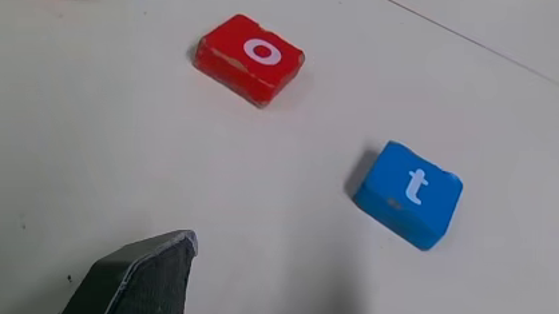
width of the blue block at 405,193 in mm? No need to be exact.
30 millimetres
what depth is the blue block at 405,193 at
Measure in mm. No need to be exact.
173 millimetres
